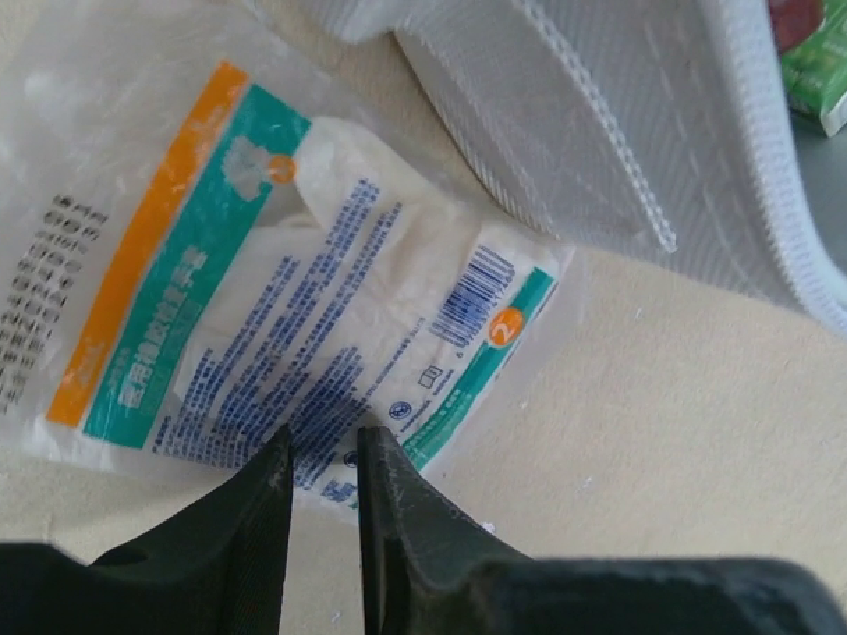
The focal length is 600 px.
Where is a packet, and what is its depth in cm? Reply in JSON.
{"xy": [216, 275], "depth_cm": 12.4}
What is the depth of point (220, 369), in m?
0.13
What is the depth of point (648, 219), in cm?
9.1
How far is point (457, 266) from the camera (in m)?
0.13
